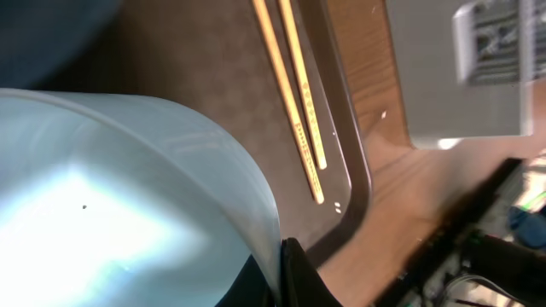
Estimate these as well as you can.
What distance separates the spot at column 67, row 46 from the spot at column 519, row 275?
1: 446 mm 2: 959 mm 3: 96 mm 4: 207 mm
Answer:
1: 446 mm
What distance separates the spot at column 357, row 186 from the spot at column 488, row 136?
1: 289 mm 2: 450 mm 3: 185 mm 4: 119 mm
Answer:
4: 119 mm
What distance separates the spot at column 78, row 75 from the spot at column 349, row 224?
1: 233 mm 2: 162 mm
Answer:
1: 233 mm
